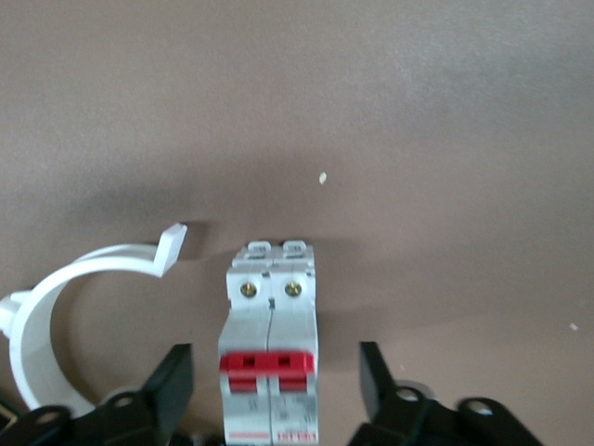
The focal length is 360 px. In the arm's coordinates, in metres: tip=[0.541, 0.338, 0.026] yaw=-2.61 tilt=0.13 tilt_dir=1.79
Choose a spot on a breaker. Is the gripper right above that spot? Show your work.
Breaker: at (272, 359)
Spot straight below the gripper: (275, 355)
Offset right in the picture ≈ 0.002 m
Offset up in the picture ≈ 0.022 m
Picture right, in the arm's axes = (cos(yaw), sin(yaw)) = (cos(-2.61), sin(-2.61)) = (-0.862, -0.507)
Picture up, in the arm's axes = (-sin(yaw), cos(yaw)) = (0.507, -0.862)
Move = offset right * picture right + offset up * picture up = 0.002 * (-0.862, -0.507) + 0.022 * (0.507, -0.862) = (0.009, -0.020) m
Goal = tip + move = (0.541, 0.338) + (0.009, -0.020) = (0.550, 0.318) m
Length of the move = sqrt(0.009^2 + (-0.020)^2) = 0.022 m
Lined up (within 0.02 m)? 0.022 >= 0.02, so no
